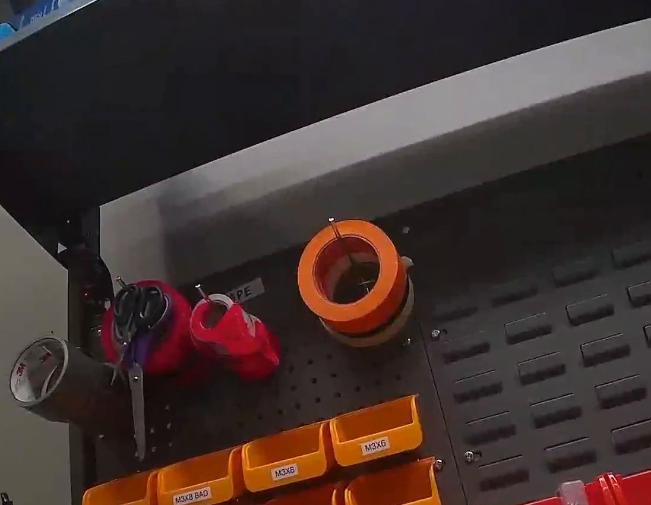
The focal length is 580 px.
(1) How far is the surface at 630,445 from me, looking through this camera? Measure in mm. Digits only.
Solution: 540
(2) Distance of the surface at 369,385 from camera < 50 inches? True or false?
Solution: true
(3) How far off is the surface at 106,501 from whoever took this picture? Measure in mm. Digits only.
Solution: 617
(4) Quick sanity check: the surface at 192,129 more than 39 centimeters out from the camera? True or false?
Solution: true
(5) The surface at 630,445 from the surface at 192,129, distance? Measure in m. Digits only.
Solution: 0.683
